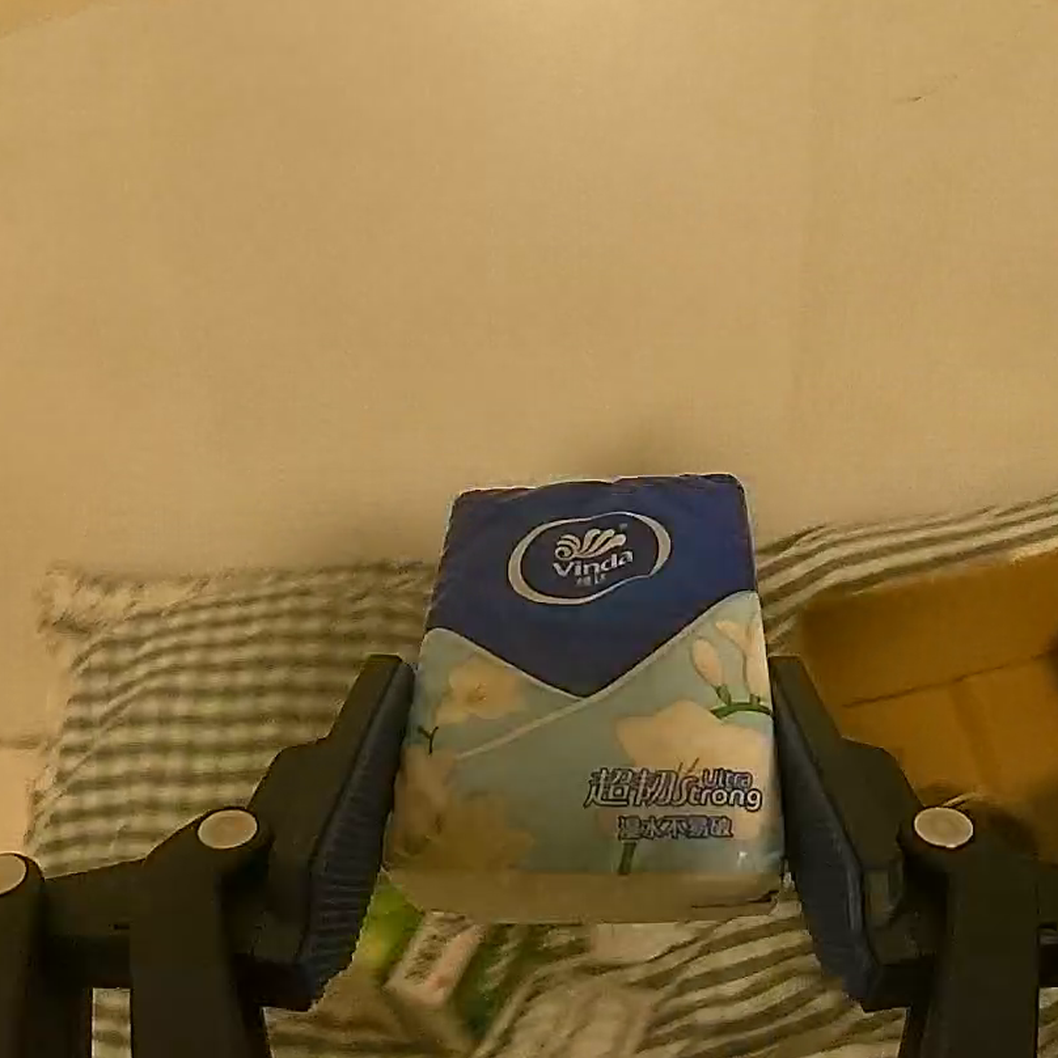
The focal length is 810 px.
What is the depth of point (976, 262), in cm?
49.1
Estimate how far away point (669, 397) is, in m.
0.514
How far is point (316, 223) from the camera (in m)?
0.425
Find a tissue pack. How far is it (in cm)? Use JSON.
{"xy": [600, 688], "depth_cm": 9.5}
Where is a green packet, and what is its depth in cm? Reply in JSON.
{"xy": [469, 969], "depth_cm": 29.5}
